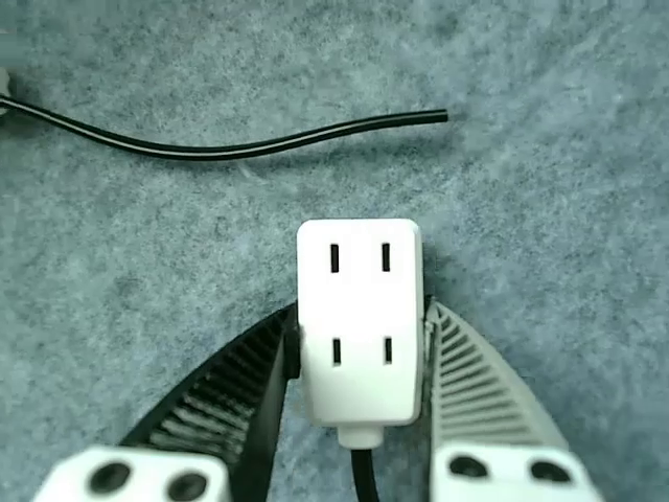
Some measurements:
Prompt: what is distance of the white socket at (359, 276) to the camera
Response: Approximately 114mm.

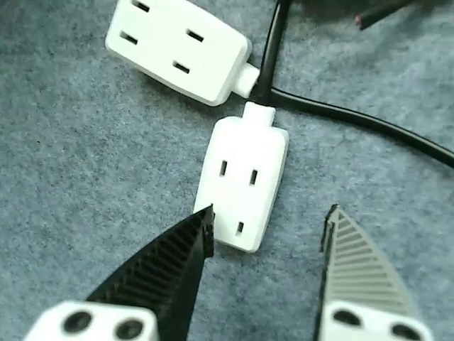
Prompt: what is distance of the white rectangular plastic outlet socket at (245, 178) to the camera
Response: Approximately 131mm.

